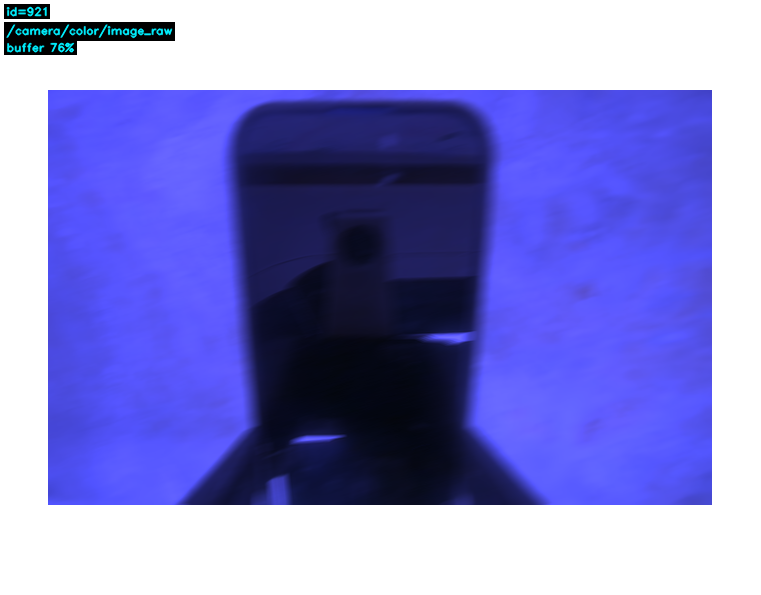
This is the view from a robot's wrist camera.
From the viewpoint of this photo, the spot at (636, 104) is 107 mm away.
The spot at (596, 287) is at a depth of 117 mm.
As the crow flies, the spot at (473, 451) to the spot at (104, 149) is 189 mm.
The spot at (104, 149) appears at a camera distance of 104 mm.
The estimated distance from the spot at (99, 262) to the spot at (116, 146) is 51 mm.
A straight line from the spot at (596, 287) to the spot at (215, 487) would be 155 mm long.
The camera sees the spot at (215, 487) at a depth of 63 mm.
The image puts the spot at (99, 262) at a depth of 111 mm.
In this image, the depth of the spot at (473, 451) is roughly 82 mm.
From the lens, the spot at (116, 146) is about 104 mm away.
